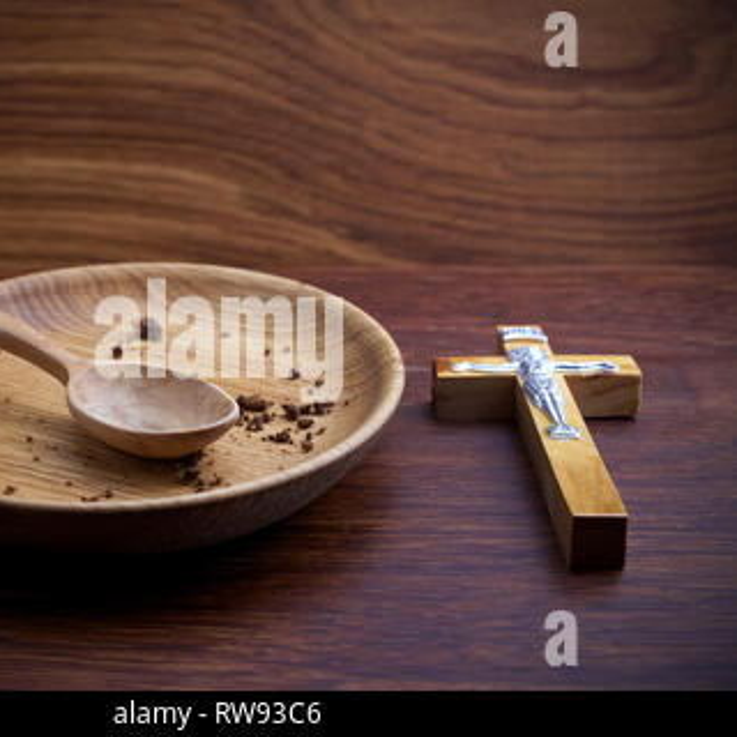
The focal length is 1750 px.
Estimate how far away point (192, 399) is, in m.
0.606
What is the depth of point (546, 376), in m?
0.623
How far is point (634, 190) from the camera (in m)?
0.809
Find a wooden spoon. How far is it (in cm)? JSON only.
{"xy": [90, 392], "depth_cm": 60.9}
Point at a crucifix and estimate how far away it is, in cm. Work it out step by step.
Location: (553, 429)
Opposite edges: (498, 328), (625, 558)
Apparent size = sqrt((625 - 498)**2 + (558 - 328)**2) = 263 px
Physical size ~ 9.2 cm
Distance from the camera = focal length * physical size / apparent size = 1750 * 9.2 / 263 = 61.2 cm
